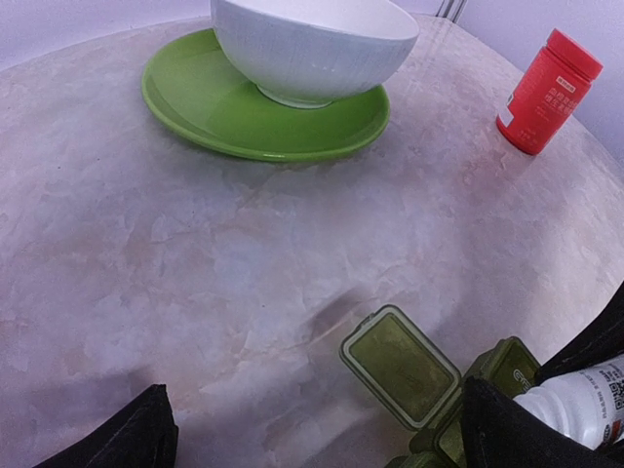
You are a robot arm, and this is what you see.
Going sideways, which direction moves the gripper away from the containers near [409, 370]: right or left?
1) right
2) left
2)

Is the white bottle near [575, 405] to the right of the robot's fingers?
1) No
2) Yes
2)

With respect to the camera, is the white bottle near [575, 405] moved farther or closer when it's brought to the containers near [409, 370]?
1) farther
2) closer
1)

